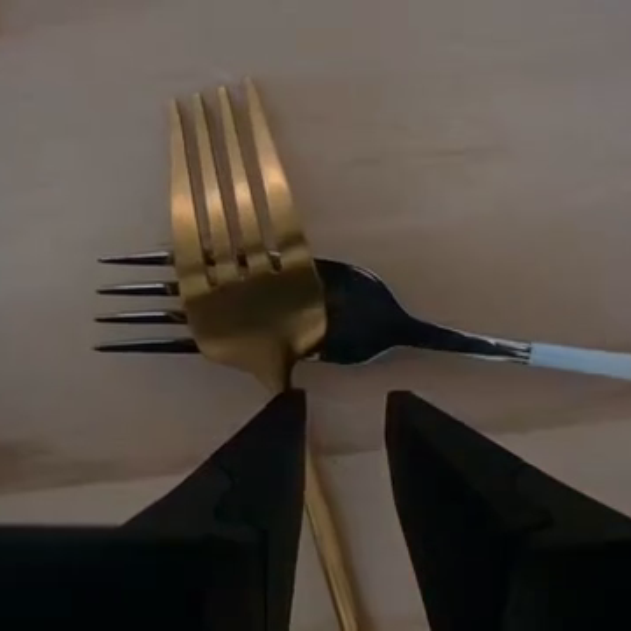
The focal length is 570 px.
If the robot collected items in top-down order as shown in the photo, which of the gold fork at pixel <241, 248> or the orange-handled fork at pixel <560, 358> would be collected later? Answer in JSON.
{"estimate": "the orange-handled fork"}
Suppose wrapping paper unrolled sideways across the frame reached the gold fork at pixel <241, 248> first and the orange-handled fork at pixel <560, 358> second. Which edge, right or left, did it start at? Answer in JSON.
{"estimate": "left"}
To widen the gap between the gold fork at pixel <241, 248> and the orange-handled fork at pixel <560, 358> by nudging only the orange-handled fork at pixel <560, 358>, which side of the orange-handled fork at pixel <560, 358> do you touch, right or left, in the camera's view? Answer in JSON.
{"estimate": "left"}
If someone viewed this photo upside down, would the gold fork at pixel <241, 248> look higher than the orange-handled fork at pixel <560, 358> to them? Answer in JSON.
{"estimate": "no"}
